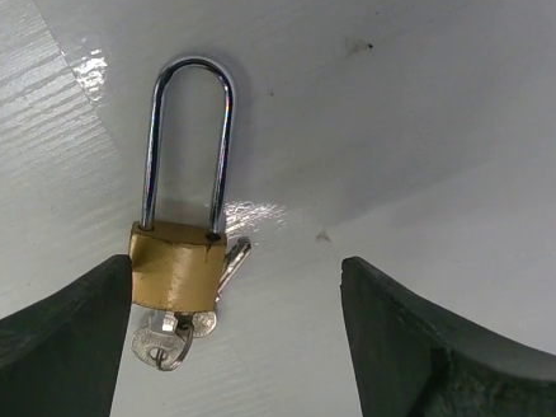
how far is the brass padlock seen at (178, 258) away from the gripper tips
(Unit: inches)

0.7

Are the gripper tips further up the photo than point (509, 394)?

yes

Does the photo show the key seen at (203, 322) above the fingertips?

no

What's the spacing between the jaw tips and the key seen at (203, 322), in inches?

1.5

